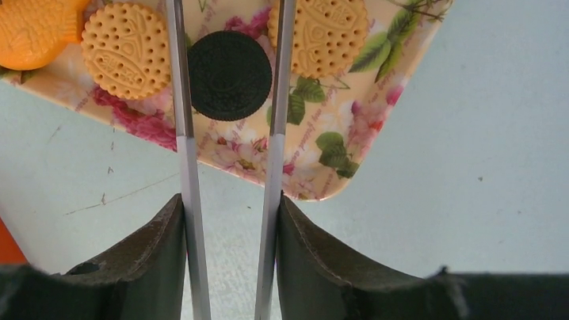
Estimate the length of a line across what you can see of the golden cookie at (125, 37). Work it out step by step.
True span ≈ 4.6 cm
Opposite edges: (125, 2), (125, 98)
Apparent span = 98 − 2 = 96 px
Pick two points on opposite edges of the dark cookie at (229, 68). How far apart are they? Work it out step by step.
True span ≈ 4.4 cm
Opposite edges: (227, 31), (234, 120)
Apparent span = √((234 − 227)² + (120 − 31)²) = 89 px
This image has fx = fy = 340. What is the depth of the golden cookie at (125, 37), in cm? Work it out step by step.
Depth = focal length × true span / apparent span = 340 × 4.6 / 96 = 16.3 cm
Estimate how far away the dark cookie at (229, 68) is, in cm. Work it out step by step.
Depth = focal length × true span / apparent span = 340 × 4.4 / 89 = 16.8 cm
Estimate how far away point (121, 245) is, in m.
0.09
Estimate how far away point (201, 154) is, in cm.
18.6
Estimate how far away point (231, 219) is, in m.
0.22
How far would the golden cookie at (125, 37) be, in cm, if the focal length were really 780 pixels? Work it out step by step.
Depth = focal length × true span / apparent span = 780 × 4.6 / 96 = 37.4 cm
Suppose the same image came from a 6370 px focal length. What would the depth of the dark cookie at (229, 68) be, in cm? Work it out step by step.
Depth = focal length × true span / apparent span = 6370 × 4.4 / 89 = 314.9 cm
